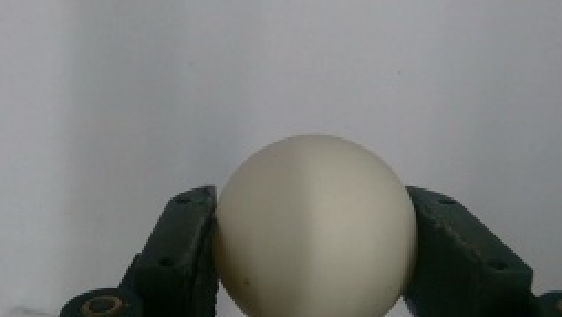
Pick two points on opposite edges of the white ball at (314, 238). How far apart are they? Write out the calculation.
Real size ≈ 3.4 cm
Edges: (215, 238), (414, 238)
Size in pixels = 414 - 215 = 199 px
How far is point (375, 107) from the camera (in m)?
0.288
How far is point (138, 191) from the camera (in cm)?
31.5
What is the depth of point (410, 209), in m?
0.084
